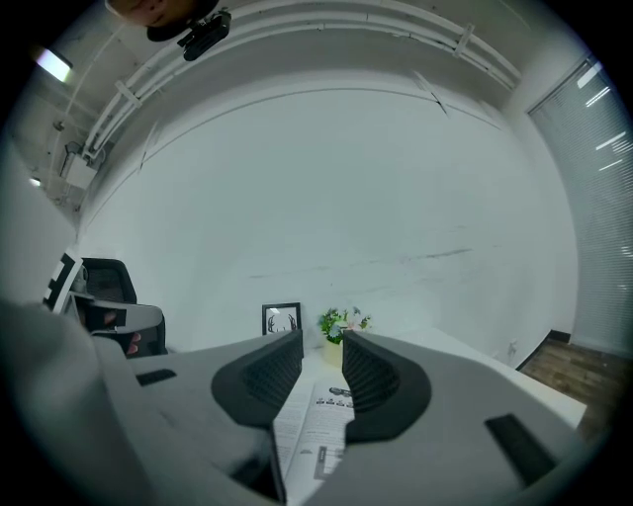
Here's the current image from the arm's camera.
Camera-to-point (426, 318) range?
about 0.508 metres
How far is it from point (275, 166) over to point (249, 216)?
about 0.264 metres
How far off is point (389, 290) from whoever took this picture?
about 0.533 metres
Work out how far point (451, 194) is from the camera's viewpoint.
about 0.550 metres
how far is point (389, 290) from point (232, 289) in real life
about 0.633 metres
